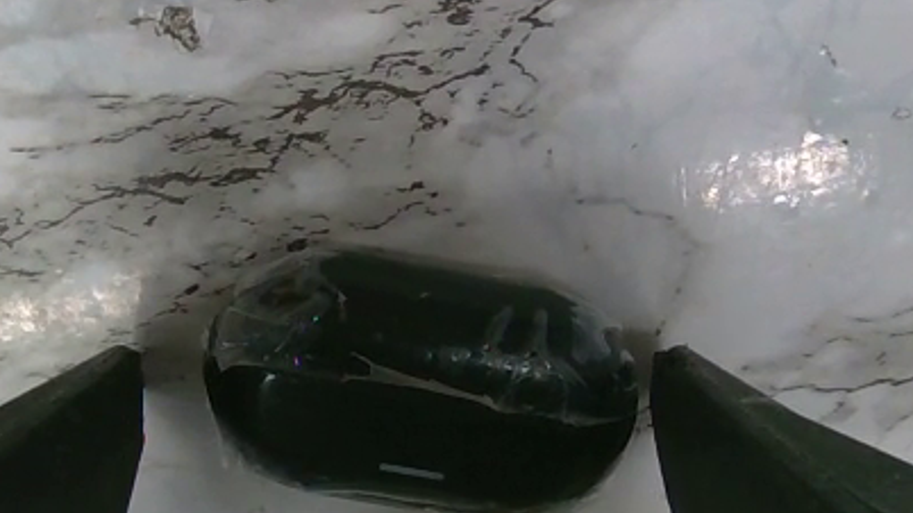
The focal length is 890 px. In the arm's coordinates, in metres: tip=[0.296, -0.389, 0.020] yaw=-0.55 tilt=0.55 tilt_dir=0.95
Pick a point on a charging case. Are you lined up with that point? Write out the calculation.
Charging case: pixel (423, 380)
Going straight down, the gripper lands at: (397, 365)
Gap right in the picture ≈ 0.004 m
Gap up in the picture ≈ 0.006 m
Picture right, in the arm's axes = (cos(yaw), sin(yaw)) = (cos(-0.55), sin(-0.55)) = (0.853, -0.523)
Picture up, in the arm's axes = (-sin(yaw), cos(yaw)) = (0.523, 0.853)
Move = gap right * picture right + gap up * picture up = 0.004 * (0.853, -0.523) + 0.006 * (0.523, 0.853) = (0.007, 0.003) m
Goal = tip + move = (0.296, -0.389) + (0.007, 0.003) = (0.303, -0.386) m
Length of the move = sqrt(0.007^2 + 0.003^2) = 0.008 m
Lined up (within 0.02 m)? 0.008 < 0.02, so yes
